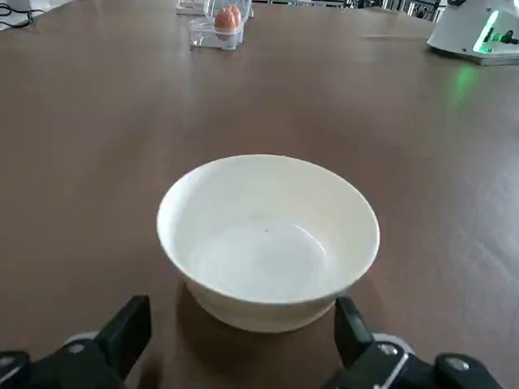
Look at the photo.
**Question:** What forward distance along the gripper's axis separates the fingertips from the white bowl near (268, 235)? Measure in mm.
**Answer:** 66 mm

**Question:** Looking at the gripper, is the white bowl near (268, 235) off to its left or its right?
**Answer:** right

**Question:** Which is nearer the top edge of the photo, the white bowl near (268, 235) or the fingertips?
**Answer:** the white bowl near (268, 235)

